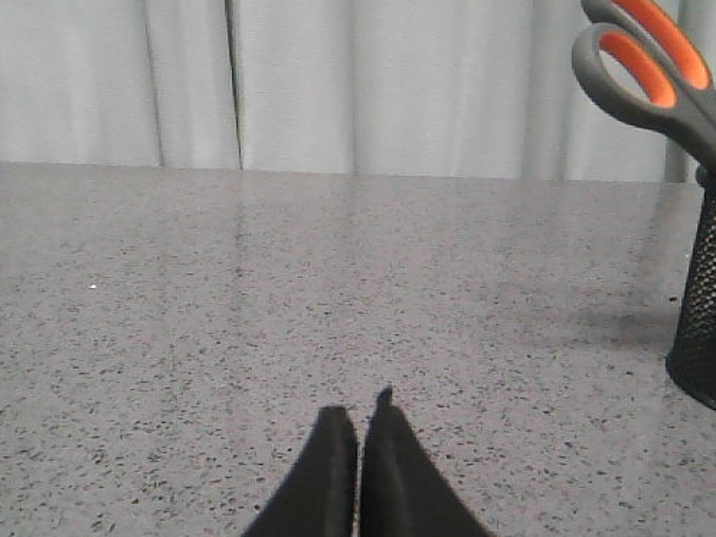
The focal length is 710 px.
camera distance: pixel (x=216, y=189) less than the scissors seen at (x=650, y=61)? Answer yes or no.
No

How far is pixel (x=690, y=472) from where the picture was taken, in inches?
10.6 in

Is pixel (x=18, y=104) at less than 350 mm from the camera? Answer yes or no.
No

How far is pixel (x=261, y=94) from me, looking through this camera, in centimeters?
63.4 cm

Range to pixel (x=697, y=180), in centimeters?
30.1 cm

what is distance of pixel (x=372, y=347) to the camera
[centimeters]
35.1 cm

